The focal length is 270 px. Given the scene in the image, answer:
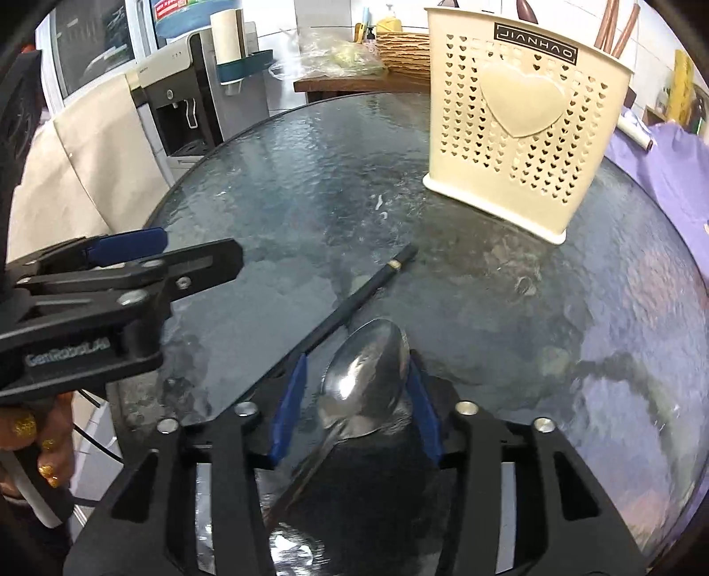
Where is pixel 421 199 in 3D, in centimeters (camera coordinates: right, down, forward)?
(5.0, -6.5, 19.4)

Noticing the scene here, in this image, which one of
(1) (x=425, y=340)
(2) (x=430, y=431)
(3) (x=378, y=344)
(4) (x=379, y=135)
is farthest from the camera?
(4) (x=379, y=135)

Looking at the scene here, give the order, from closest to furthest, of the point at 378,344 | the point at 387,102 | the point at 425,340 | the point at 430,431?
the point at 430,431 < the point at 378,344 < the point at 425,340 < the point at 387,102

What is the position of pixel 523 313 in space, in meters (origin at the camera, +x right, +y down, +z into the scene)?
(0.092, 0.015, 0.127)

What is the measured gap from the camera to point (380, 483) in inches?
3.36

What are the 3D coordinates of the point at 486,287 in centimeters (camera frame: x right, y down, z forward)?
(7.4, 0.1, 13.9)

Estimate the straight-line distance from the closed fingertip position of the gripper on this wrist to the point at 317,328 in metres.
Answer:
0.025

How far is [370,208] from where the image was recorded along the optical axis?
189 mm

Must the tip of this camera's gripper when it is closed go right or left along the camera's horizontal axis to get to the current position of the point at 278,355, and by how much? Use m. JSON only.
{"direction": "left", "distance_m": 0.037}

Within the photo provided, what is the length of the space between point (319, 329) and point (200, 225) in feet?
0.481

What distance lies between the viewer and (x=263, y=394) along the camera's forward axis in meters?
0.081

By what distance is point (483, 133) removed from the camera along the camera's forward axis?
15.0 centimetres

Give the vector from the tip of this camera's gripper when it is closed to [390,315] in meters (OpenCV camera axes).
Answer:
(0.016, -0.022, 0.004)

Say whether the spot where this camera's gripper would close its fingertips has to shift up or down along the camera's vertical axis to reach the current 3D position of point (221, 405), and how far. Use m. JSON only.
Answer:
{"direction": "down", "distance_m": 0.019}

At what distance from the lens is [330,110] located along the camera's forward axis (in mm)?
373

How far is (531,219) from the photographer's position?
0.169m

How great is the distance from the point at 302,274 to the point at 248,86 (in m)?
0.867

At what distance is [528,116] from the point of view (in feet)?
0.391

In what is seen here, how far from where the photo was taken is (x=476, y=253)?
156 mm

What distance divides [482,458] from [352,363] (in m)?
0.059

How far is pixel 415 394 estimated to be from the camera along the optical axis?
0.296ft

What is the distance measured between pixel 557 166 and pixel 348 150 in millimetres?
198

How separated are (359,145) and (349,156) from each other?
28 mm

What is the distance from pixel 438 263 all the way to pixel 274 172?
180 millimetres

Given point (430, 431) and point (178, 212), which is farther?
point (178, 212)

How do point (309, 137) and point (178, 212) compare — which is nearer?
point (178, 212)

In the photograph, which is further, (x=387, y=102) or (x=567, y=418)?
(x=387, y=102)
